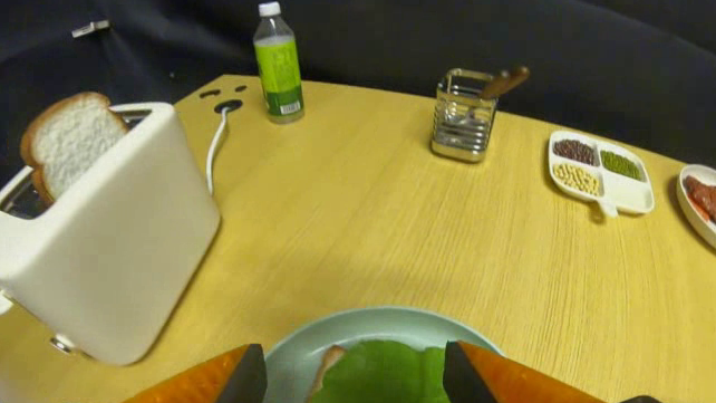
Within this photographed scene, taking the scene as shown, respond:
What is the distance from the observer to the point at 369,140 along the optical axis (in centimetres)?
53.4

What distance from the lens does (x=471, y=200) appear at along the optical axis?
16.56 inches

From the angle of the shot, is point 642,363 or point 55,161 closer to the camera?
point 55,161

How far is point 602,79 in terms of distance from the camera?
0.507 m

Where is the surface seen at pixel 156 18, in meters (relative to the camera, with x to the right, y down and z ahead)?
(-0.493, -0.518, 0.692)

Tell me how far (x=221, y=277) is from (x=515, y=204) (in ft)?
1.132

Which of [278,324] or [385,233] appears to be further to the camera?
[385,233]

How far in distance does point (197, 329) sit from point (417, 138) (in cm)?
41.3

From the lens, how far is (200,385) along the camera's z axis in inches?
4.06

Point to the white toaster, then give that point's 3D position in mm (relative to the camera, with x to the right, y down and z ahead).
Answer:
(103, 237), at (-183, 29, 216)

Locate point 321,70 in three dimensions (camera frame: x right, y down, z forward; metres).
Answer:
(-0.074, -0.308, 0.708)

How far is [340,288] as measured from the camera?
0.334 metres

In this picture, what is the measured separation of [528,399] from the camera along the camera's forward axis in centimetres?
9.1

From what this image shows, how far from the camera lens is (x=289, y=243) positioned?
38.2 centimetres

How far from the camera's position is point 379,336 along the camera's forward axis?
0.879 feet

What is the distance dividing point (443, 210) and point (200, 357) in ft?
1.017

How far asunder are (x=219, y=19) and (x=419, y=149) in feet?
1.892
